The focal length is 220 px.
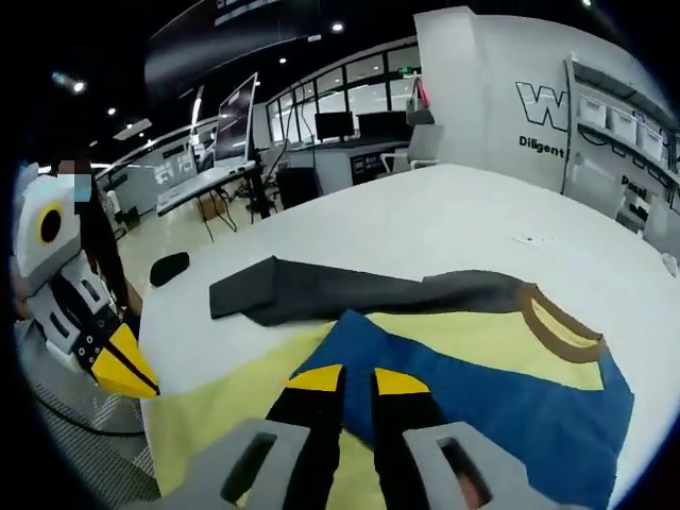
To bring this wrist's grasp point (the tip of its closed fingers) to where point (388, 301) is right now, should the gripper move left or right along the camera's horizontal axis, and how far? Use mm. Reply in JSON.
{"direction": "right", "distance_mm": 23}

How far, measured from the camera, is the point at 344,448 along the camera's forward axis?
0.12 metres

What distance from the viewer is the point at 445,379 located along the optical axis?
149 mm

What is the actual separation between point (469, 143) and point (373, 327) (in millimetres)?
2567

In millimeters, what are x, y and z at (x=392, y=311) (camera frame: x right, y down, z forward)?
(38, 45, 216)

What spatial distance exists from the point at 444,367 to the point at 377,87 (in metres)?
4.23

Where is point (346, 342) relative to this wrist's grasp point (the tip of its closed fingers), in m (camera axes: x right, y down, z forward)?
(-0.017, 0.011, 0.060)

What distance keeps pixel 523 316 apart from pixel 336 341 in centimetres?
19.4

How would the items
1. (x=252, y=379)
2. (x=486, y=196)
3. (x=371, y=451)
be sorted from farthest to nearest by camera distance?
(x=486, y=196) > (x=252, y=379) > (x=371, y=451)

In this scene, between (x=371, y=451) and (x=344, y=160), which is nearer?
(x=371, y=451)

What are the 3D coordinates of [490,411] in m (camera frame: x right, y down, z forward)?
(0.101, 0.108, 0.117)

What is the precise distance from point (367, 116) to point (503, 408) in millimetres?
4009

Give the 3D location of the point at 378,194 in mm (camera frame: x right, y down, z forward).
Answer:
(63, -178, 539)

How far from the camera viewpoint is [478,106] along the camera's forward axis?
1.64 m

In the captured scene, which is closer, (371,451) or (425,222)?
(371,451)

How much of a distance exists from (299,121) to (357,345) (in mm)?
5926

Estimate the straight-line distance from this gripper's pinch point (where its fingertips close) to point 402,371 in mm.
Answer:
52

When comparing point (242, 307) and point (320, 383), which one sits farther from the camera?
point (242, 307)

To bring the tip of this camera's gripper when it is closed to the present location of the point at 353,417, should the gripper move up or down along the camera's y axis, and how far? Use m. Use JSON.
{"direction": "down", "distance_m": 0.051}

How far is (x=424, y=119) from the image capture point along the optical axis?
1.99 metres

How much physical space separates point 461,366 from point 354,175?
2.12 m

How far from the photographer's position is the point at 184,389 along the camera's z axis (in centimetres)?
14.9

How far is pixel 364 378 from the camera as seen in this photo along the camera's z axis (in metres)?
0.16

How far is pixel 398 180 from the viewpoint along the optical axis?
2.159 ft

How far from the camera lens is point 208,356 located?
186 mm

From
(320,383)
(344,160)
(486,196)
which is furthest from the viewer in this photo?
(344,160)

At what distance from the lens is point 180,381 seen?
0.15 metres
